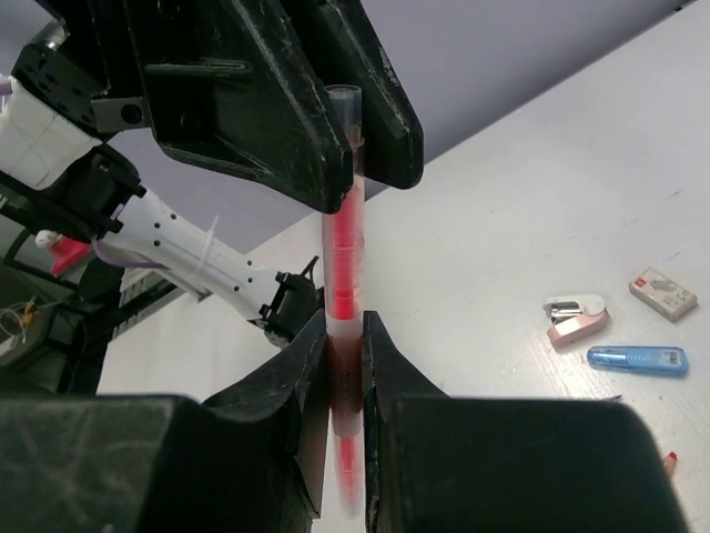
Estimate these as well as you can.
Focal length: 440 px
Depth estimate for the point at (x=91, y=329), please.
256cm
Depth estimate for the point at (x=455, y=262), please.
62cm
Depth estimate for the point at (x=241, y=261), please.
52cm
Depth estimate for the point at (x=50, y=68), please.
22cm
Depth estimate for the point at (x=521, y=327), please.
52cm
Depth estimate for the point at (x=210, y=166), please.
12cm
